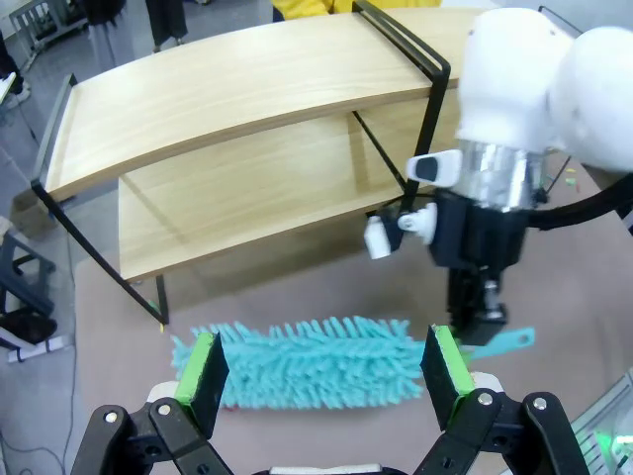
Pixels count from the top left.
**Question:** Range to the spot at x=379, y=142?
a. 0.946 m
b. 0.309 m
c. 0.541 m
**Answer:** c.

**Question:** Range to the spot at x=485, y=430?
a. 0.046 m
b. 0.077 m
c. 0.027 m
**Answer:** b.

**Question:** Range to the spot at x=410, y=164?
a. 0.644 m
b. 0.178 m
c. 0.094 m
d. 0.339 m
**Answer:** d.

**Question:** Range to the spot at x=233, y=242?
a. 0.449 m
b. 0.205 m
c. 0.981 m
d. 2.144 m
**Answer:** a.

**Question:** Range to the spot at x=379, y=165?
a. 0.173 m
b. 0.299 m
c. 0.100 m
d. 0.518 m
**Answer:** d.

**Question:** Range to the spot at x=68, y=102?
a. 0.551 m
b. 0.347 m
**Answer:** b.

